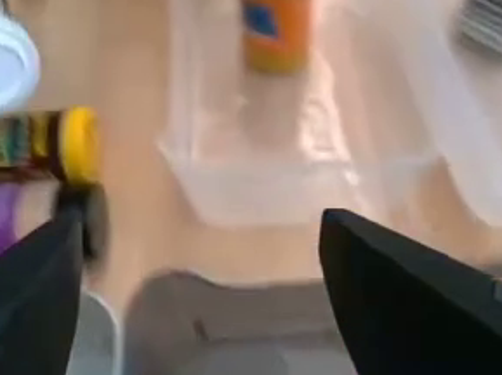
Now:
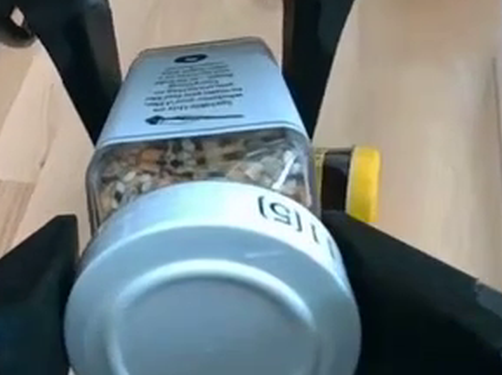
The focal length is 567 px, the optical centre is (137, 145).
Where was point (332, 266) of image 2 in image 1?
moved
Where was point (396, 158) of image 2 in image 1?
[122, 116]
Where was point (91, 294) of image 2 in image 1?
moved
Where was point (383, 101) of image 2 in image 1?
[115, 75]
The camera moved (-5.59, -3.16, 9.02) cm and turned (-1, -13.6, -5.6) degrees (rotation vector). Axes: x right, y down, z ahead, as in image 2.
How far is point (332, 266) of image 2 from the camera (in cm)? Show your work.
In image 1: it moved, so can't triangulate
Estimated depth ≈ 7.7 cm
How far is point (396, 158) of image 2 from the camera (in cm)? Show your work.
In image 1: (122, 116)
Lens distortion: small
Without the rotation = (122, 116) rotated by (1, 13.6, 5.6) degrees = (262, 111)
Shift in x = 262 − 396 = -134 px
Pixels from centre = 262 − 137 = 125 px
Depth = (focal length × move right − pixels from centre × move ahead) ÷ shift = (567 × (-5.59) − 125 × 9.02) ÷ (-134) = (-3169.53 − 1127.5) ÷ (-134) = -4297.03 ÷ (-134) = 32.1 cm
